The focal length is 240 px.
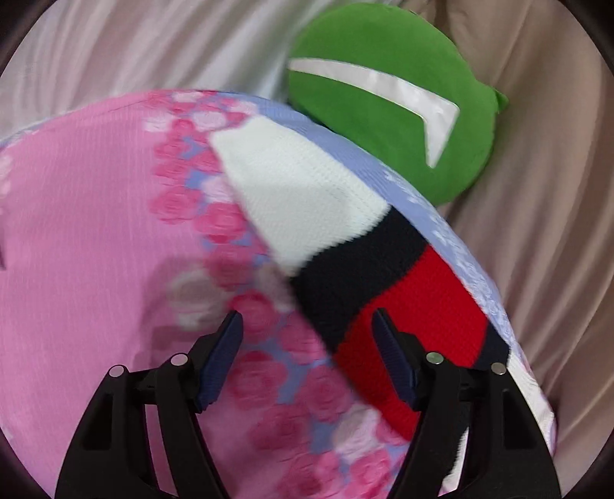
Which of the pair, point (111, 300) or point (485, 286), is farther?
point (485, 286)

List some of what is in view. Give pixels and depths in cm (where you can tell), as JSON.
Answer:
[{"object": "round green cushion", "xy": [383, 114], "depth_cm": 25.7}, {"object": "bedsheet", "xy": [77, 230]}]

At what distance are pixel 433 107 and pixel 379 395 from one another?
1.032 feet

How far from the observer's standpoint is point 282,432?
0.095 metres

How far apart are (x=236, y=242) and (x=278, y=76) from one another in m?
0.331

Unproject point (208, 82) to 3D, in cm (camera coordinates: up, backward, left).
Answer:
(25.9, -27.3, 14.8)

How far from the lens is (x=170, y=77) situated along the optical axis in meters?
0.226

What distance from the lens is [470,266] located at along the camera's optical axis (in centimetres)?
22.1

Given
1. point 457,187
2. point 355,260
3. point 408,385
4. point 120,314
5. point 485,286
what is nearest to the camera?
point 408,385

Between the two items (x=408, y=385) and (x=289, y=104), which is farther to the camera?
(x=289, y=104)

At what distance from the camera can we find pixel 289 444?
0.092 m

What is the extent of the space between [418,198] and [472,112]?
15.7cm

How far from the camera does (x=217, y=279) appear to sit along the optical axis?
12.9cm

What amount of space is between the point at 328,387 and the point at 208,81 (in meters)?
0.403

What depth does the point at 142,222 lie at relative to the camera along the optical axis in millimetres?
126

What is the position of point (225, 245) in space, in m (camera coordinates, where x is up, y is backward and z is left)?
(0.004, -0.143, 0.050)

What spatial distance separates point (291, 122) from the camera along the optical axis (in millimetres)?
256

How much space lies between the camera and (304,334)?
13.1 cm
